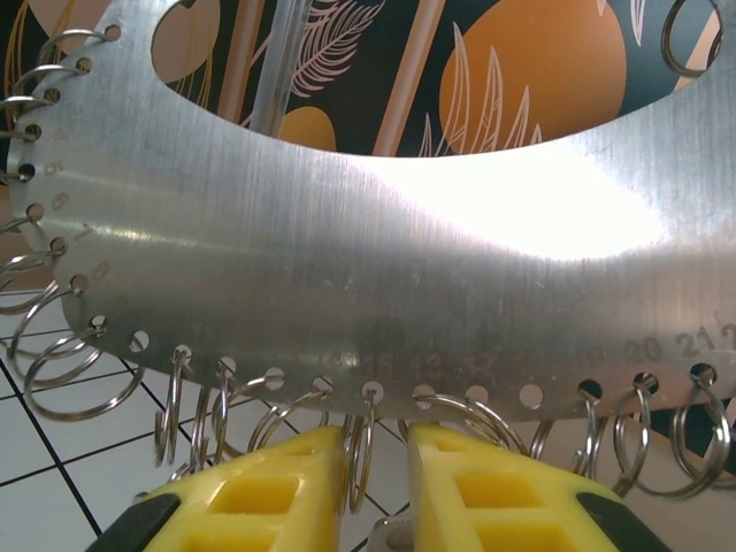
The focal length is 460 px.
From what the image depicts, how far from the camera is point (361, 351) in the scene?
0.10 meters

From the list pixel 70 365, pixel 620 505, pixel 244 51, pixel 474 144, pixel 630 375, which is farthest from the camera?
pixel 244 51

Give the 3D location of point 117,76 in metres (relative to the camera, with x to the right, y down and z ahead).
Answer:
(-0.054, -0.044, 0.098)

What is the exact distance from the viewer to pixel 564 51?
520mm

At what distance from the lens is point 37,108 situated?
9.8cm

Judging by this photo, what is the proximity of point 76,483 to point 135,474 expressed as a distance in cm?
4.1

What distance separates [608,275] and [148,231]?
0.10 metres

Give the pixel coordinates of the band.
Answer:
[381,230]

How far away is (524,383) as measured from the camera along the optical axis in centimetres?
9.2

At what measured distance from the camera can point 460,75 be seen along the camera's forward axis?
60.1 centimetres

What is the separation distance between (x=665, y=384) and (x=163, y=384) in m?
0.50

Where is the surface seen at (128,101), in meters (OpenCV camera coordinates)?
(-0.052, -0.039, 0.098)

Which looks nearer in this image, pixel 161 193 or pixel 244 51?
pixel 161 193

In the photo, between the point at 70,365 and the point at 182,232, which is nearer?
the point at 182,232

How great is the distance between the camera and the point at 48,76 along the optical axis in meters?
0.10

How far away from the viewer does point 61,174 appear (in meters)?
0.10

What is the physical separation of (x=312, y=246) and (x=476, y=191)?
0.04 meters

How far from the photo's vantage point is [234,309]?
0.322 feet
